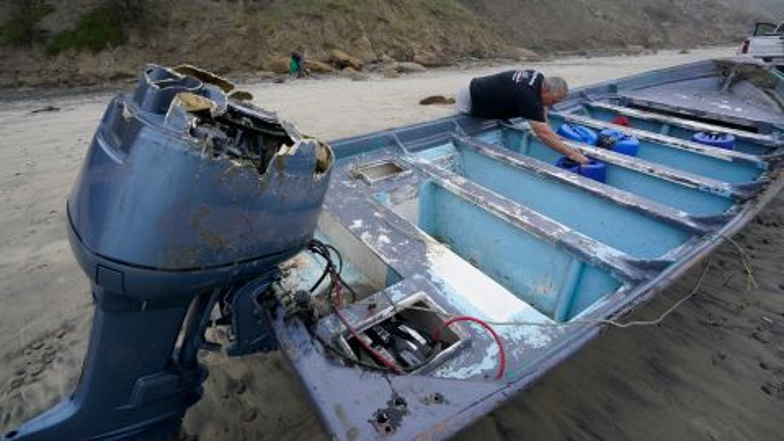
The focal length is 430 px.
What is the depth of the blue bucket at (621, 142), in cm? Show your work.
Endpoints: (598, 135), (639, 147)
Physical size ≈ 37.9 cm
Size in the image = sqrt((639 - 598)^2 + (147 - 135)^2) = 43 px
Distance from the camera = focal length * physical size / size in the image = 430 * 37.9 / 43 = 379.0 cm
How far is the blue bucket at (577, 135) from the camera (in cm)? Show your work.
Endpoints: (557, 128), (598, 138)
Physical size ≈ 38.5 cm
Size in the image = sqrt((598 - 557)^2 + (138 - 128)^2) = 42 px
Distance from the camera = focal length * physical size / size in the image = 430 * 38.5 / 42 = 394.2 cm
